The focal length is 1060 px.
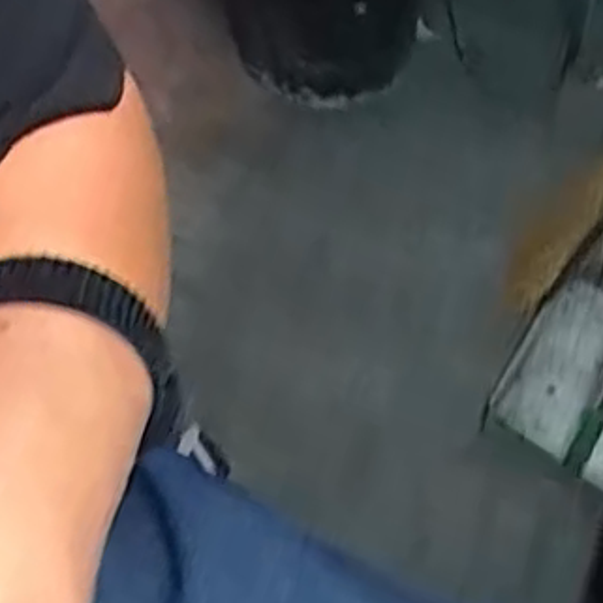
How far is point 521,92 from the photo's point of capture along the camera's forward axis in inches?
71.90

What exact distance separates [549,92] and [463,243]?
1.563 ft

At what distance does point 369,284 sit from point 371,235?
7.8cm

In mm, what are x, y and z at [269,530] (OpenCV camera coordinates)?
(-14, 100, 470)

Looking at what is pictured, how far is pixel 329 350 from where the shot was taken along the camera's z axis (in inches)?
59.69

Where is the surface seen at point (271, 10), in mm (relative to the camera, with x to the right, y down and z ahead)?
(-42, -407, 1468)

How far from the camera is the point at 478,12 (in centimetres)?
178.8

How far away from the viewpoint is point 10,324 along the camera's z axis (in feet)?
0.941

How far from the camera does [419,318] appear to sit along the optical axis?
1464mm

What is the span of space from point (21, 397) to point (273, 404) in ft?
4.099

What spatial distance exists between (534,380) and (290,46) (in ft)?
1.894

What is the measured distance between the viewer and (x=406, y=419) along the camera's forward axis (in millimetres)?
1426

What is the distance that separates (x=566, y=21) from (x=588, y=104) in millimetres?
150

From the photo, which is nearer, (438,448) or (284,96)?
(438,448)

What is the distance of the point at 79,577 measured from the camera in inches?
9.84

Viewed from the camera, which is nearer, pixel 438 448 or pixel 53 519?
pixel 53 519

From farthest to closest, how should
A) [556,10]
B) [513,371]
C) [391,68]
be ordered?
[556,10] > [391,68] > [513,371]

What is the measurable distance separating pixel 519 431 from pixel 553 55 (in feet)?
2.482

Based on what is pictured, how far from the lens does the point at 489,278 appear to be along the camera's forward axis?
1416mm

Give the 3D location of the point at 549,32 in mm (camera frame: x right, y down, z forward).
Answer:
(418, -453, 1752)

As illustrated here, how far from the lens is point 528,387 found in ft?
4.390

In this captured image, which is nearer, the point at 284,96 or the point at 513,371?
the point at 513,371

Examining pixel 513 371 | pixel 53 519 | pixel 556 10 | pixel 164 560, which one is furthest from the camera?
pixel 556 10
